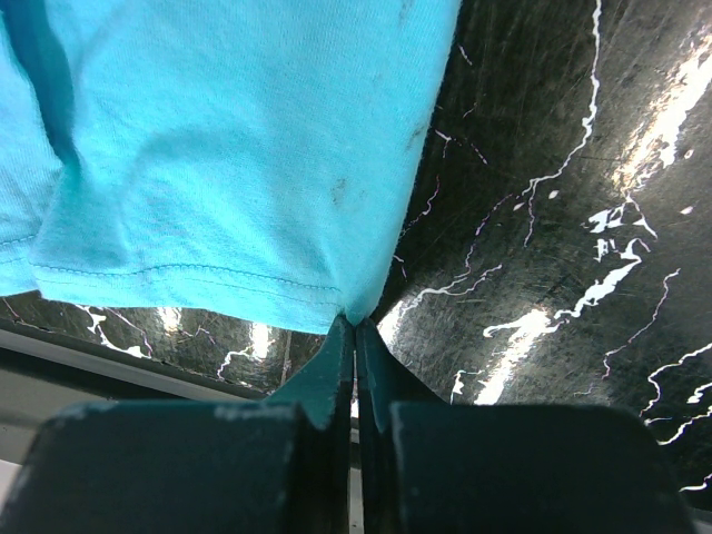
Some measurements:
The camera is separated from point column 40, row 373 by 221 mm.
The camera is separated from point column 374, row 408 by 75 mm.
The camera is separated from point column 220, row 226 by 126 mm.
